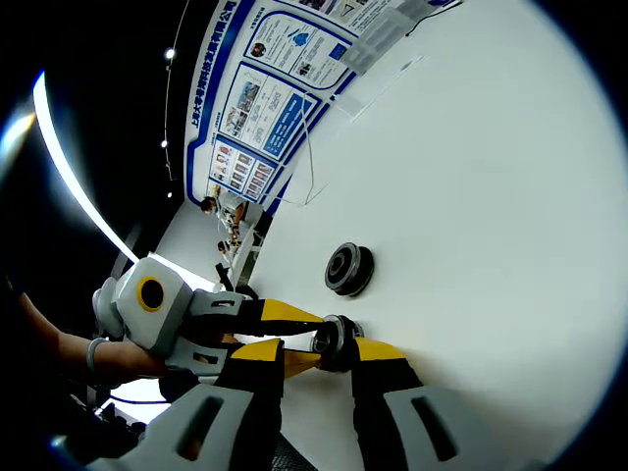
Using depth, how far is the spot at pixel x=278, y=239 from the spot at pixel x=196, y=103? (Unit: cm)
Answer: Approx. 286.4 cm.
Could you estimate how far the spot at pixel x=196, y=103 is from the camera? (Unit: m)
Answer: Approx. 2.007 m.
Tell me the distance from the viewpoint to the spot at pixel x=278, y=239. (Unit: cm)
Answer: Approx. 53.5 cm.
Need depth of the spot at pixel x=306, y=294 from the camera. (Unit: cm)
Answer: Approx. 23.9 cm.
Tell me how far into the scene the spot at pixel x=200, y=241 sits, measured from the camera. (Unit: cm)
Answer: Approx. 403.5 cm.
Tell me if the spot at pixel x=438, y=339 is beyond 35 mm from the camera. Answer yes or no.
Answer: Yes.
